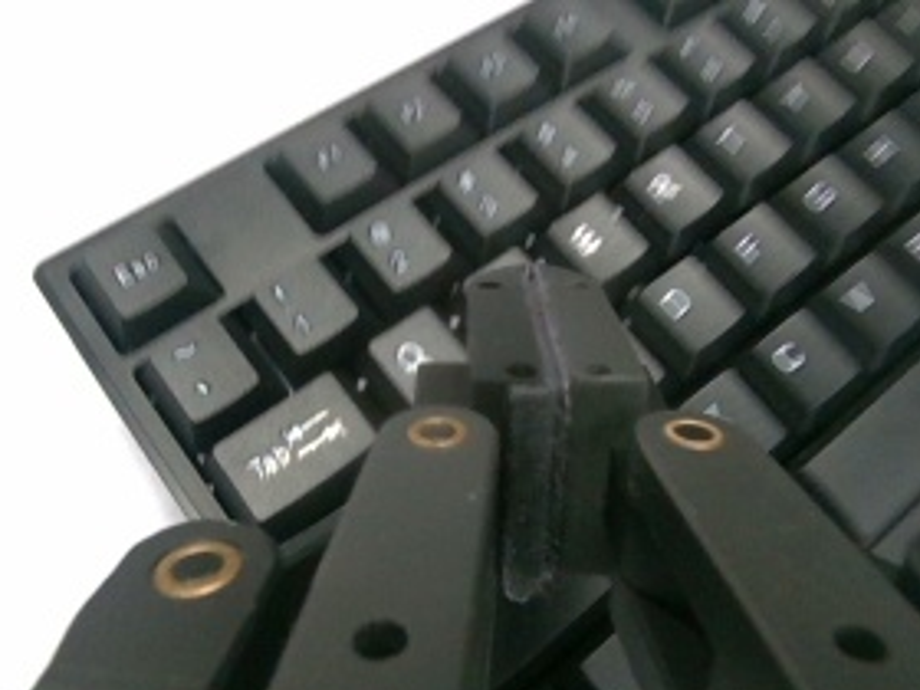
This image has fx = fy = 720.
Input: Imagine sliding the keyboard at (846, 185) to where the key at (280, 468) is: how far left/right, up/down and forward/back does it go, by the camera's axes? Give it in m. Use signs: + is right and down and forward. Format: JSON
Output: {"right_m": -0.098, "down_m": 0.050, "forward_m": -0.026}
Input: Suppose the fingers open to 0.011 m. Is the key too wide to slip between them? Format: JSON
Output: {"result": true}
